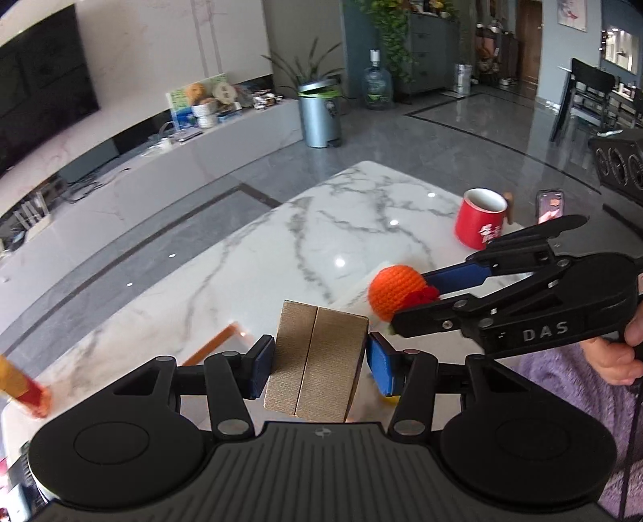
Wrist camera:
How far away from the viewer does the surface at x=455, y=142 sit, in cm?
186.8 centimetres
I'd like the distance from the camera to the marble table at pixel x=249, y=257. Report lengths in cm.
55.5 centimetres
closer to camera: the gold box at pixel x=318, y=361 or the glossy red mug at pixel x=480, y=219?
The gold box
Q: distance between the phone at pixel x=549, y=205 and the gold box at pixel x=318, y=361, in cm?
45.9 centimetres
